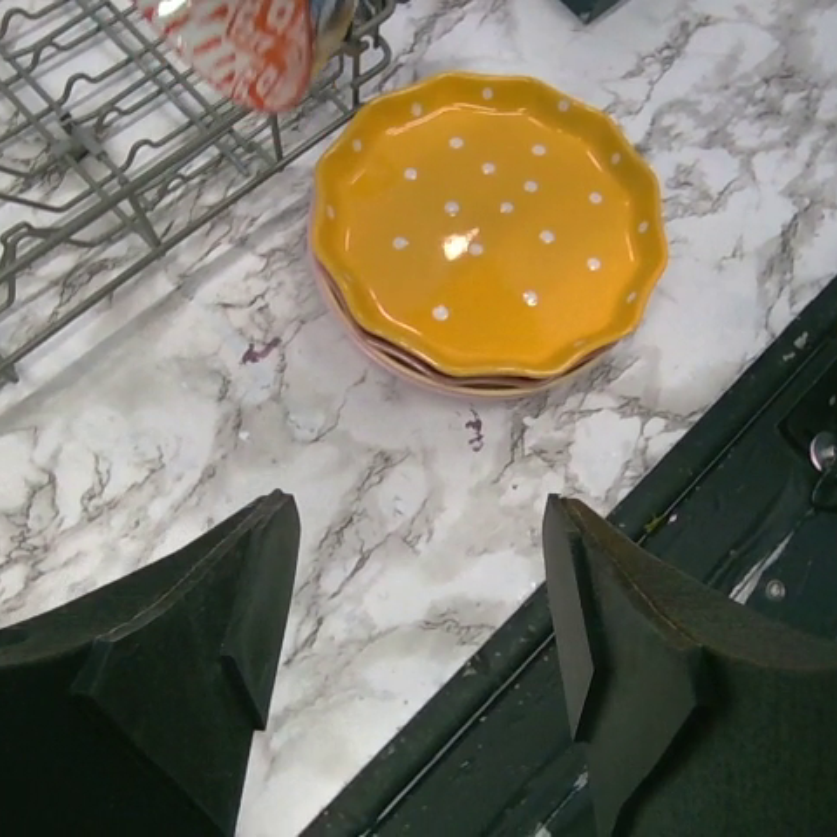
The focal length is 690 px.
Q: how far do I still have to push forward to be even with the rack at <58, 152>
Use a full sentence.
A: Ignoring sideways offset, the rack at <58, 152> is ahead of the fingertips along the tool axis by 29.6 centimeters.
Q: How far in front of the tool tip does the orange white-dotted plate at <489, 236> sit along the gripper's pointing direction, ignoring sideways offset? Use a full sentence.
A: Looking down the gripper's axis, the fingertips are behind the orange white-dotted plate at <489, 236> by 24.7 centimeters.
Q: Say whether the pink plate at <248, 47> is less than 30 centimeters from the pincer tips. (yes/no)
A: yes
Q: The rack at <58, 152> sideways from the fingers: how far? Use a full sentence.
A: Lining my fingers up with the rack at <58, 152> takes a sideways move of 22.2 centimeters to the left.
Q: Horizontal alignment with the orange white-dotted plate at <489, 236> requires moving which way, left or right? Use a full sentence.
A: Measured against the claw, the orange white-dotted plate at <489, 236> lies right.
